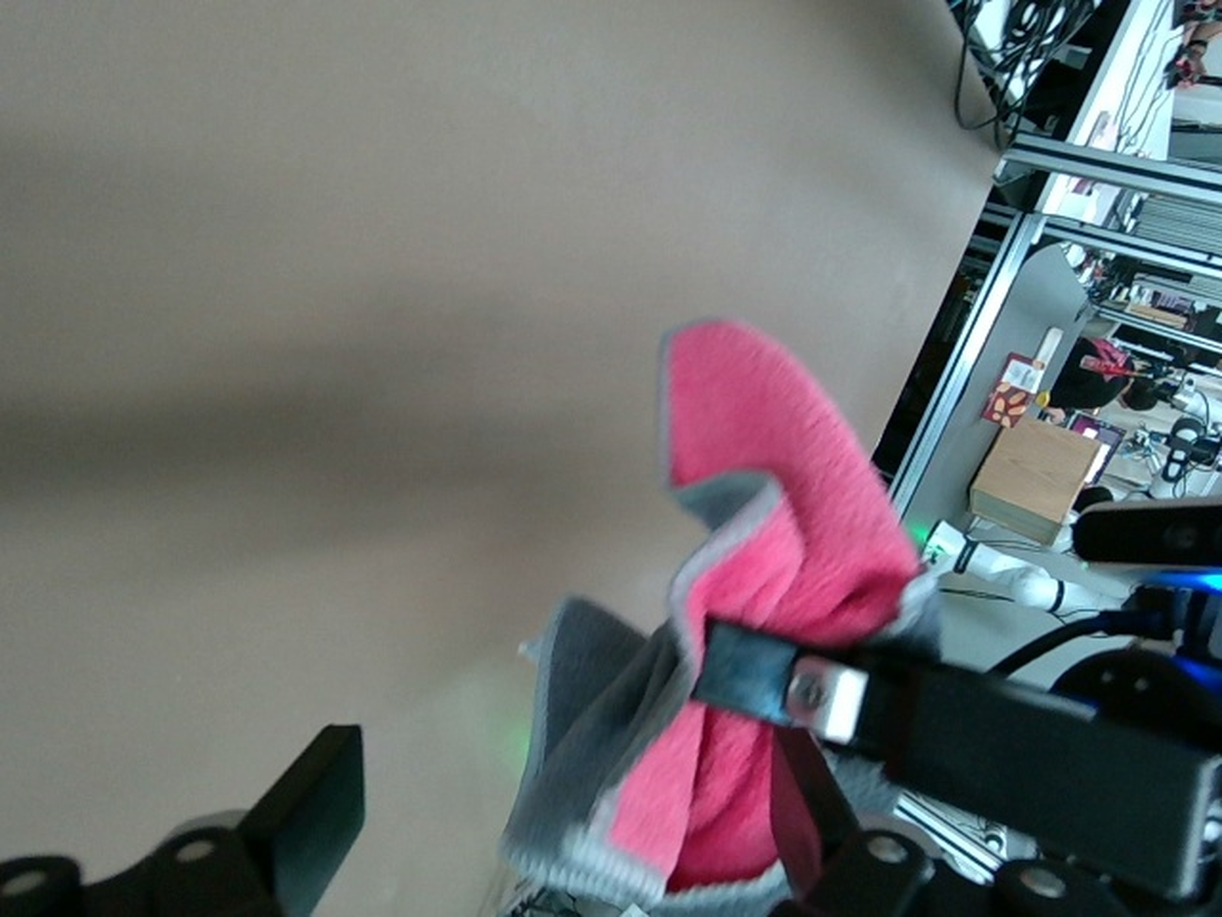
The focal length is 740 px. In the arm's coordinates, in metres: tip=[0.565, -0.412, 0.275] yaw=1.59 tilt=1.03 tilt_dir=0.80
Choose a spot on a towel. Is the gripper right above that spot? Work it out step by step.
Towel: at (783, 556)
Spot straight below the gripper: (570, 746)
Offset right in the picture ≈ 0.041 m
Offset up in the picture ≈ 0.044 m
Picture right, in the arm's axes = (cos(yaw), sin(yaw)) = (cos(1.59), sin(1.59)) = (-0.019, 1.000)
Picture up, in the arm's axes = (-sin(yaw), cos(yaw)) = (-1.000, -0.019)
Move = offset right · picture right + offset up · picture up = 0.041 · (-0.019, 1.000) + 0.044 · (-1.000, -0.019) = (-0.045, 0.040) m
Goal = tip + move = (0.565, -0.412) + (-0.045, 0.040) = (0.520, -0.372) m
Distance to move = √((-0.045)² + 0.040²) = 0.060 m
Lined up (within 0.02 m)? 0.060 ≥ 0.02, so no
